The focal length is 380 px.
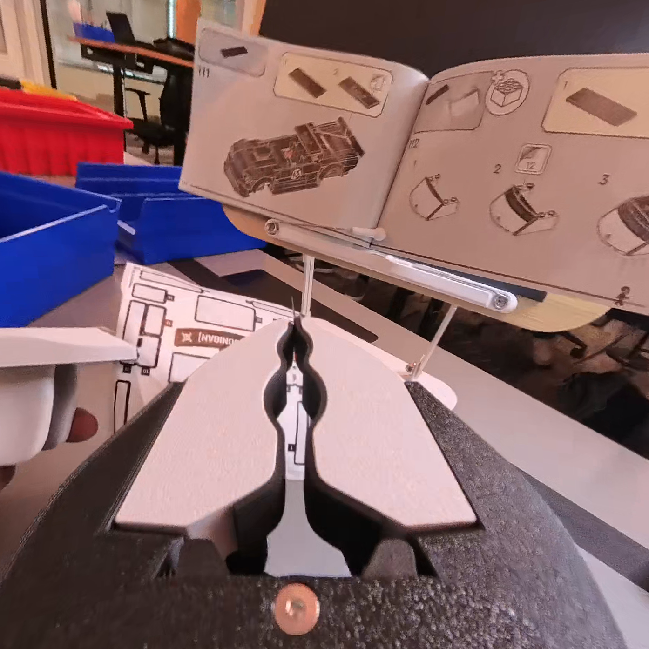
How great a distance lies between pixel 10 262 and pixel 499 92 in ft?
1.365

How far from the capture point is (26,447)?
0.146 metres

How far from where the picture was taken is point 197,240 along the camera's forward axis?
61.7 centimetres

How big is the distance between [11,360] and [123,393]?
0.145ft

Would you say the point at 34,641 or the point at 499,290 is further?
the point at 499,290

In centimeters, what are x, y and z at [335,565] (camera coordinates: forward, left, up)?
(24.3, -0.7, -16.1)

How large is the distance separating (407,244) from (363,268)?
0.154 feet

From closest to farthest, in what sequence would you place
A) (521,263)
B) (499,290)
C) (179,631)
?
(179,631) < (521,263) < (499,290)

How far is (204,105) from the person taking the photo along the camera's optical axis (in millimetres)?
321

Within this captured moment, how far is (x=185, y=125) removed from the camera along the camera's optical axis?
3.324 m

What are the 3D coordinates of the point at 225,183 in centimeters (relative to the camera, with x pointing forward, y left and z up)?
(33.1, 8.9, 12.4)

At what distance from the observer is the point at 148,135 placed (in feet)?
10.718

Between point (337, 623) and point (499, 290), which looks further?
point (499, 290)

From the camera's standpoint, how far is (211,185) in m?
0.335

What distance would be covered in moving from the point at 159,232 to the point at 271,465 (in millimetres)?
561

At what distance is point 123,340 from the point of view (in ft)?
0.539

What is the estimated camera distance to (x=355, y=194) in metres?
0.301

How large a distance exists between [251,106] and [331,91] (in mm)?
68

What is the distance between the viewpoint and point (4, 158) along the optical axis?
59.3 cm

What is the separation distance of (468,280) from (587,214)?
0.083m

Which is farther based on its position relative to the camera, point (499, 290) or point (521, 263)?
point (499, 290)

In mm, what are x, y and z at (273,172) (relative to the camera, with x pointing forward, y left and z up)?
(318, 44, 126)

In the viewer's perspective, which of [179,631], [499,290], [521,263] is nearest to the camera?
[179,631]
